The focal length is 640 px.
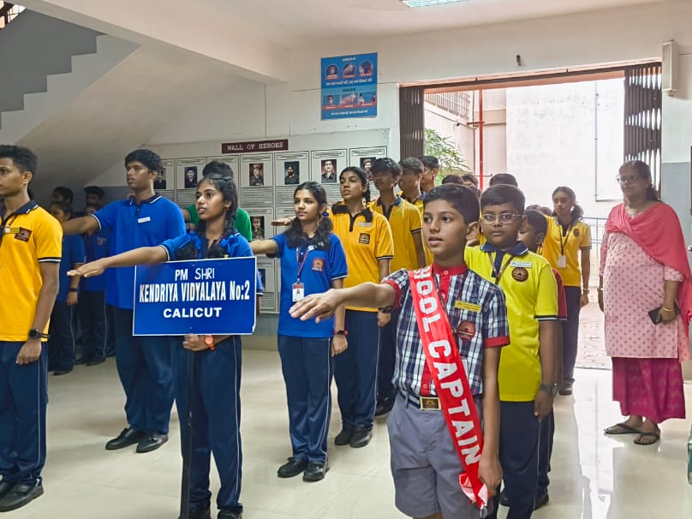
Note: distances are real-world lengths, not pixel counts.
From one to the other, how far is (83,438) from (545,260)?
3090 millimetres

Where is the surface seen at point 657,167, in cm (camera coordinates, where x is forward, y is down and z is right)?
(539, -80, 270)

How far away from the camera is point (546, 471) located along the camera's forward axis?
2.93 m

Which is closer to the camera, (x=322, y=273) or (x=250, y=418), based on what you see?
(x=322, y=273)

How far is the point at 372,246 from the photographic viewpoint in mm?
3892

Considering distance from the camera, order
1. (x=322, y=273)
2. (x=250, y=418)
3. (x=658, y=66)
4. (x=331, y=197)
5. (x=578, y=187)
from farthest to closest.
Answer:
(x=578, y=187) → (x=331, y=197) → (x=658, y=66) → (x=250, y=418) → (x=322, y=273)

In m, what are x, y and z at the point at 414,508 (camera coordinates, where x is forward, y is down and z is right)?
(1.81, 0.70, 0.20)

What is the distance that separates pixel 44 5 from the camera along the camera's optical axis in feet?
14.5

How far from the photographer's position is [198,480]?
8.90 feet

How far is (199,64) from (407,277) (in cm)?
523

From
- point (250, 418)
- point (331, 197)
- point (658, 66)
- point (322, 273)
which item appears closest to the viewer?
point (322, 273)

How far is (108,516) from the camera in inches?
115

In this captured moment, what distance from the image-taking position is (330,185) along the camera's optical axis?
21.5ft

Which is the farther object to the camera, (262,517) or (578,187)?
(578,187)

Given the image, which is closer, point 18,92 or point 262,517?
point 262,517

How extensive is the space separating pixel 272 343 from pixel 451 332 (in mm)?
5207

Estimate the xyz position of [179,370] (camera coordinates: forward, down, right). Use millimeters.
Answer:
(2692, 457, -686)

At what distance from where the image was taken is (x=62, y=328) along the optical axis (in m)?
6.05

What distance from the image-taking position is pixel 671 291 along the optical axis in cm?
341

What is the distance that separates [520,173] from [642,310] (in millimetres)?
11431

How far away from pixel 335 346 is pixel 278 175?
390cm

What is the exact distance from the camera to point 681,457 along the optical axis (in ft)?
11.4

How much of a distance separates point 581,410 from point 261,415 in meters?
2.22
